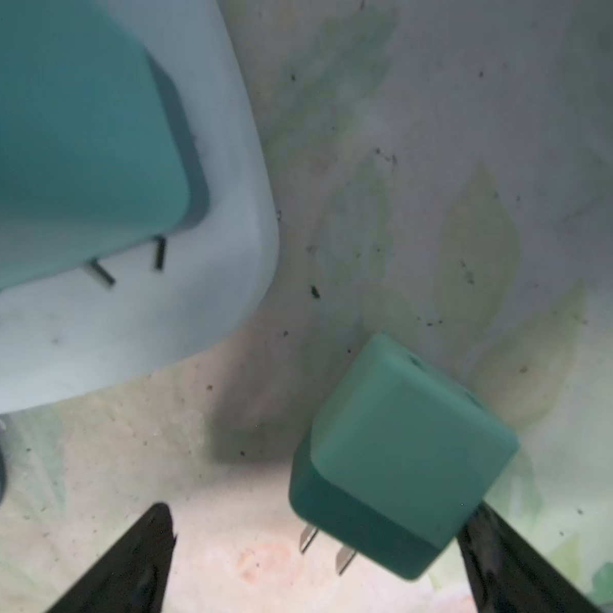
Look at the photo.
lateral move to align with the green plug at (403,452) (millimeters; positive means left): -22
